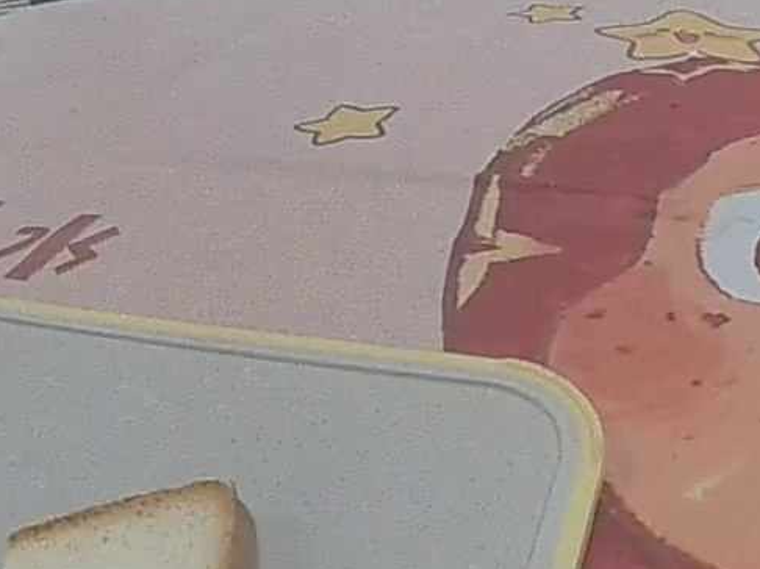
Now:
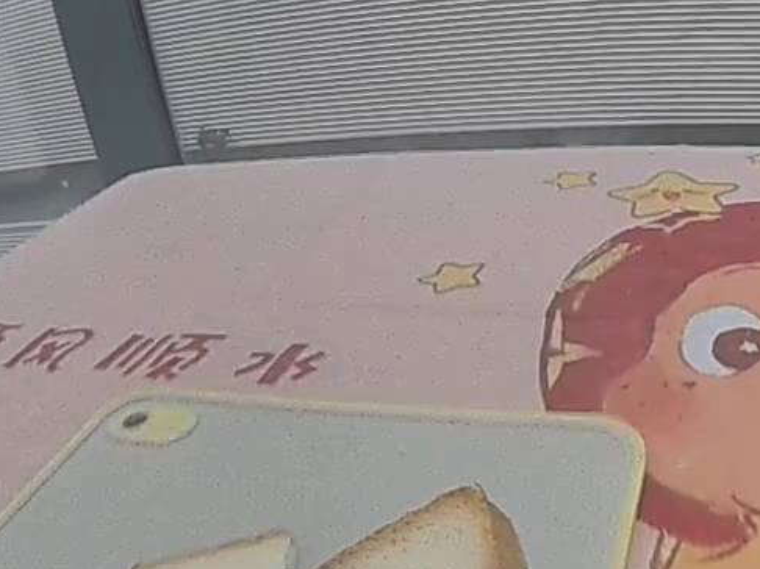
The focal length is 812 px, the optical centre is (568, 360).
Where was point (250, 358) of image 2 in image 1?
[15, 236]
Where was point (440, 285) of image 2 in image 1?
[323, 135]
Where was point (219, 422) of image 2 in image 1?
out of view
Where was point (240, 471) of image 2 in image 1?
out of view
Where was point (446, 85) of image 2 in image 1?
out of view
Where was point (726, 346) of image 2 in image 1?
out of view
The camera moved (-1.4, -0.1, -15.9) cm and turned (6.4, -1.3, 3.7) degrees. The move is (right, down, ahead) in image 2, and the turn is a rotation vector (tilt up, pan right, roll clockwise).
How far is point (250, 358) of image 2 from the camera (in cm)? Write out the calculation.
Match in image 1: (15, 236)
Lens distortion: too large to triangulate
Estimated depth ≈ 39.5 cm
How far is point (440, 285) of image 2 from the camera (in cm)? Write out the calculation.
Match in image 1: (323, 135)
Lens distortion: too large to triangulate
Estimated depth ≈ 44.3 cm
